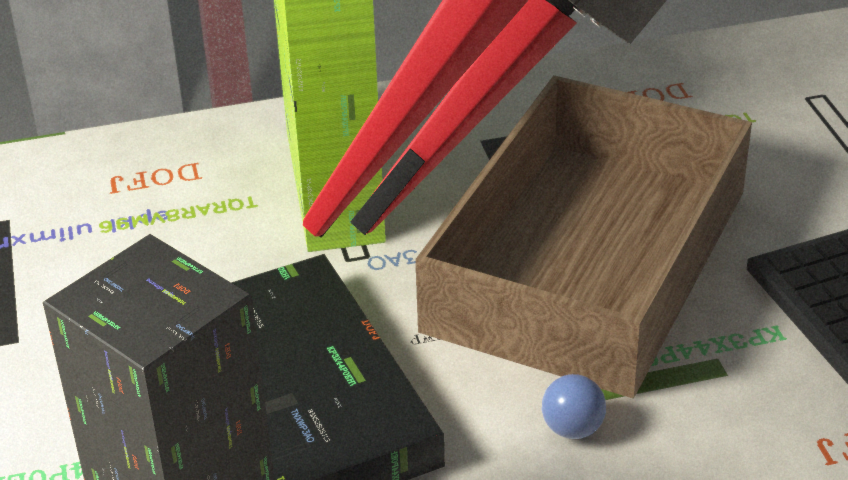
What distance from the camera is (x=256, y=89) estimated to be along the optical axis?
2.84 m

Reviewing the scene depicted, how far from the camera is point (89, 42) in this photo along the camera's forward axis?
2.63 m

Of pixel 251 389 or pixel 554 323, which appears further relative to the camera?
pixel 554 323

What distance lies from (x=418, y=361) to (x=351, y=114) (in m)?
0.17

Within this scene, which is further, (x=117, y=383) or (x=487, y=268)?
(x=487, y=268)

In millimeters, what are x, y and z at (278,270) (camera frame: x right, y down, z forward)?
(-98, 21, 1076)

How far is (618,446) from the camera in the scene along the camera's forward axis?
3.224 ft

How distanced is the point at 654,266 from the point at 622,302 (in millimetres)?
46

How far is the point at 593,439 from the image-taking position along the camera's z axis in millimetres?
988

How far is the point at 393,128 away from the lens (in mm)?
503

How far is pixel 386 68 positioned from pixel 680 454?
1974mm

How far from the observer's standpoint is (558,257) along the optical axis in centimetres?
112.2

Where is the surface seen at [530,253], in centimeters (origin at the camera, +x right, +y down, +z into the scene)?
(7.5, 1.0, 112.6)

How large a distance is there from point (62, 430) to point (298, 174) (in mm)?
249

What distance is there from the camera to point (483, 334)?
3.417ft

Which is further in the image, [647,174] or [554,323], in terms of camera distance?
[647,174]

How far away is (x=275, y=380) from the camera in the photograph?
0.99 meters
